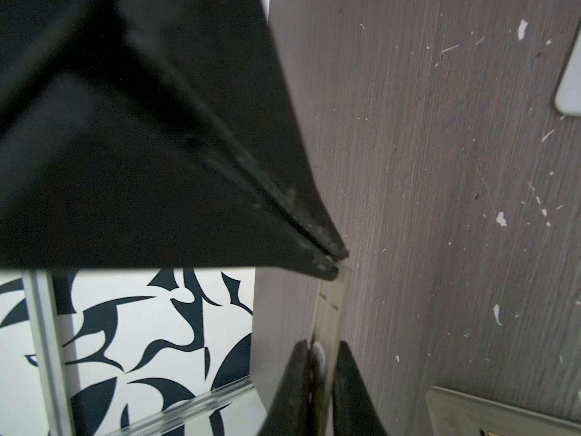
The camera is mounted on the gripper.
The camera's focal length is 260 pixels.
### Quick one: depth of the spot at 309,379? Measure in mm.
78 millimetres or so.

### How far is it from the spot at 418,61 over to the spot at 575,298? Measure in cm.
My estimate is 23.4 centimetres.

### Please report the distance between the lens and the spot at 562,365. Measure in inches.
6.6 inches, roughly.

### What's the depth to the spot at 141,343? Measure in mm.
It's 664 millimetres away.

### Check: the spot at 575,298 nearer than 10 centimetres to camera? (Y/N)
N

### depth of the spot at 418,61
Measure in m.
Maybe 0.249 metres.

